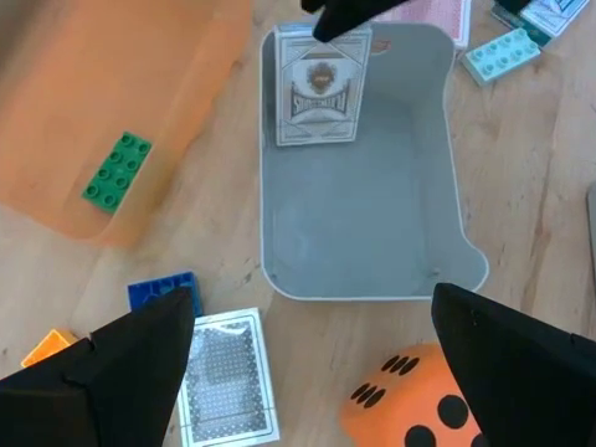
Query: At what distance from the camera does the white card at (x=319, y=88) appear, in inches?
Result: 11.8 in.
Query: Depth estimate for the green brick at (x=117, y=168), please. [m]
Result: 0.308 m.
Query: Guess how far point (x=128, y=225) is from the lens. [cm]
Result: 28.4 cm.
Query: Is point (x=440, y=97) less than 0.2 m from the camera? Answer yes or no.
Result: No.
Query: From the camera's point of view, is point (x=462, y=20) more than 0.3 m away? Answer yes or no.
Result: Yes.
